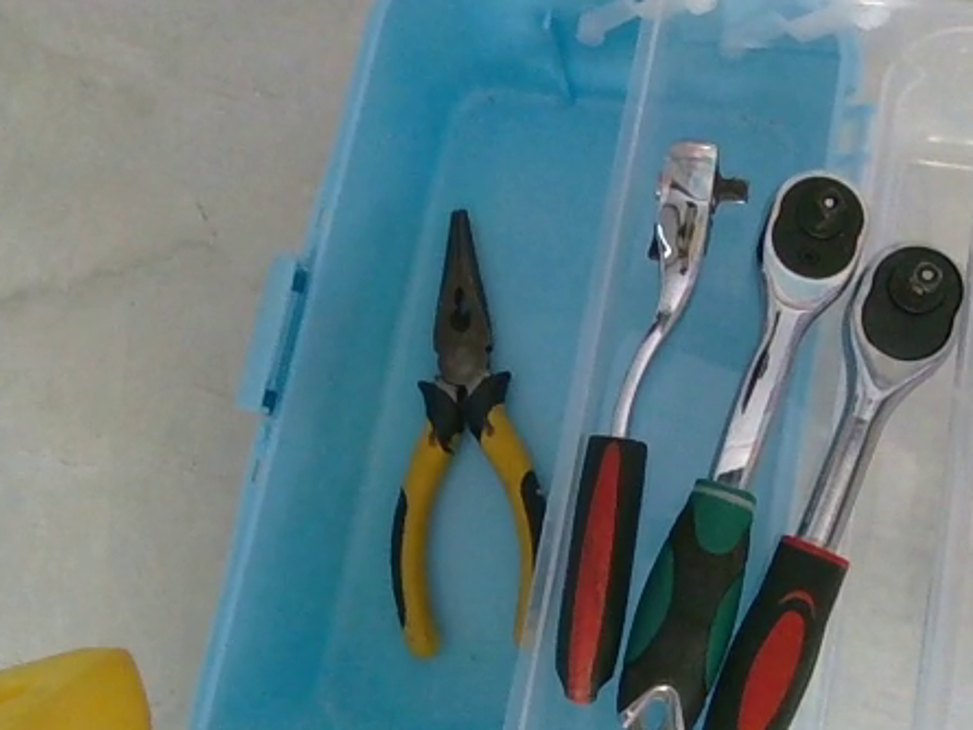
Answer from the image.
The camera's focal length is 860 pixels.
[request] What is the current distance between the fingertips and the yellow-handled pliers at <423, 514>?
a) 41.2 centimetres b) 21.8 centimetres c) 147.6 centimetres d) 78.0 centimetres
[reply] b) 21.8 centimetres
